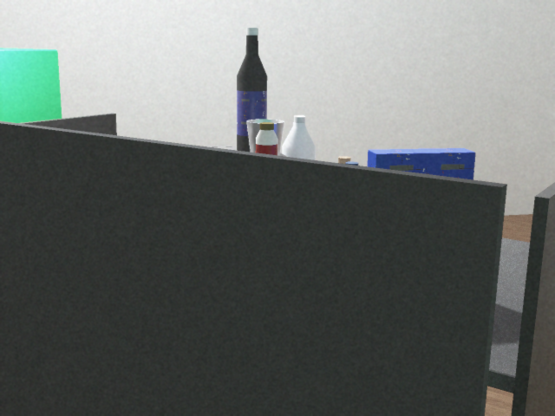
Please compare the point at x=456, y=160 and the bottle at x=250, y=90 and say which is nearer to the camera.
The point at x=456, y=160
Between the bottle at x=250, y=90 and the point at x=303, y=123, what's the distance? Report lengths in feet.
0.6 feet
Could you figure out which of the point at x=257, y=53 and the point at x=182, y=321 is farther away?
The point at x=257, y=53
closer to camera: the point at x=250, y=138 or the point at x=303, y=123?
The point at x=250, y=138
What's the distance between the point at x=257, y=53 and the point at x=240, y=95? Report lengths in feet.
0.4 feet
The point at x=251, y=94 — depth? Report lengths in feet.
5.4 feet
